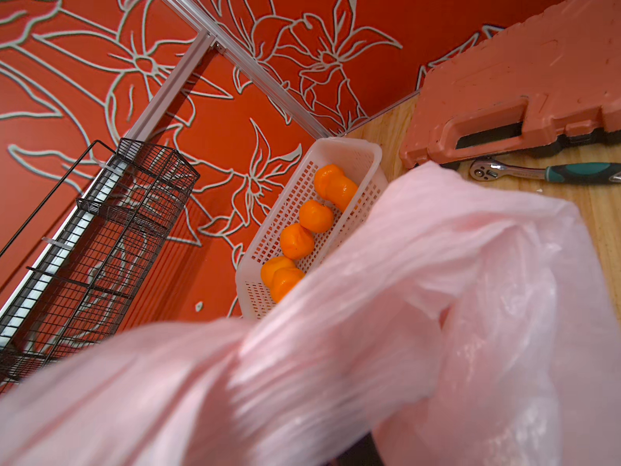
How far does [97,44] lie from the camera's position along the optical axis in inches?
21.61

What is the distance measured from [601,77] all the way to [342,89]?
580mm

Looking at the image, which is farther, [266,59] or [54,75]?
[266,59]

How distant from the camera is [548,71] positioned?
0.892 feet

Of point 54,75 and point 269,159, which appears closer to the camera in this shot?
point 54,75

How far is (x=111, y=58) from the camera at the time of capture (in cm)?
56.1

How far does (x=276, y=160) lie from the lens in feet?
2.598

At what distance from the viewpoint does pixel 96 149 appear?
20.77 inches

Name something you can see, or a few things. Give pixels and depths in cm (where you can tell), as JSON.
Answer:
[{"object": "pink film", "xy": [400, 322]}, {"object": "orange tool case", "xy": [541, 73], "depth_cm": 27.8}, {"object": "ratchet", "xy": [550, 173], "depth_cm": 26.2}, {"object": "white basket", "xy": [352, 148], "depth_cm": 46.6}]

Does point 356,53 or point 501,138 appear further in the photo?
point 356,53

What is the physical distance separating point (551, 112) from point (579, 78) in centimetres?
4.2

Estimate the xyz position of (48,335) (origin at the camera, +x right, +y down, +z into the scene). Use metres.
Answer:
(-0.410, 0.150, 0.456)

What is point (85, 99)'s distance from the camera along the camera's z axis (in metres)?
0.528

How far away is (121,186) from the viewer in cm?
54.2

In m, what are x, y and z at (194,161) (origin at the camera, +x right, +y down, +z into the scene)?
(-0.275, -0.161, 0.651)

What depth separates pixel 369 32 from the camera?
0.564m

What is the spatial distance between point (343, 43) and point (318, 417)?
0.718m

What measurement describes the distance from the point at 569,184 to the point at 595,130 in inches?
2.11
